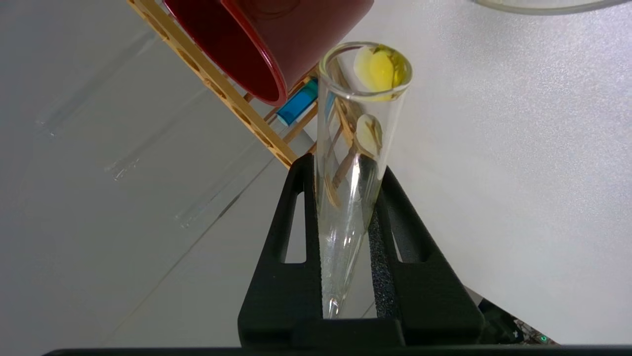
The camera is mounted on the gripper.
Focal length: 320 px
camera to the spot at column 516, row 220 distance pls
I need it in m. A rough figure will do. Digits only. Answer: 0.27
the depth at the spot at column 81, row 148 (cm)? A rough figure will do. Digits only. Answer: 40
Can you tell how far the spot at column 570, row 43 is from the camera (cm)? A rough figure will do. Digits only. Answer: 13
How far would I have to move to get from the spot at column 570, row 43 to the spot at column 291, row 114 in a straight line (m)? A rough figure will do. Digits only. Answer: 0.21
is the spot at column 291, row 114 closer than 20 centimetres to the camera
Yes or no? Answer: No.
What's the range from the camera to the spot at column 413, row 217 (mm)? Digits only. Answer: 95
